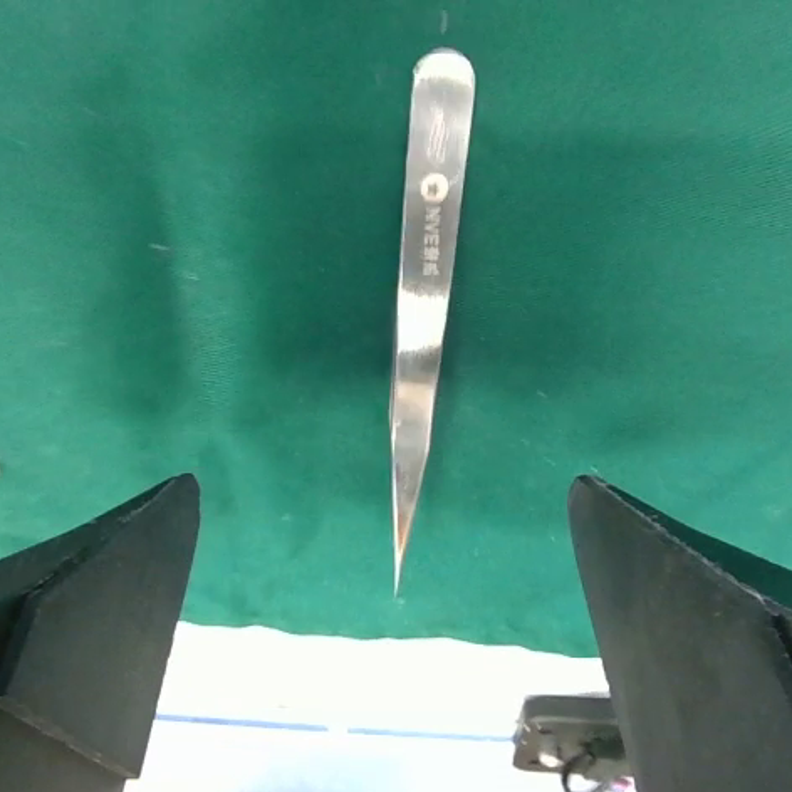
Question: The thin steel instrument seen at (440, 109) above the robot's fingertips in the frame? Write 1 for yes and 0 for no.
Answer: 1.

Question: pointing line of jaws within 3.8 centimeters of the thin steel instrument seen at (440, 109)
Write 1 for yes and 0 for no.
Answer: 0

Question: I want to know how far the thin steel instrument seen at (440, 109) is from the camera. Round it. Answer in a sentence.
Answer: I'd estimate 11 centimeters.

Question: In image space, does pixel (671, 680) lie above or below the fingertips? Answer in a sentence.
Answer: Pixel (671, 680) appears below the fingertips in the image.

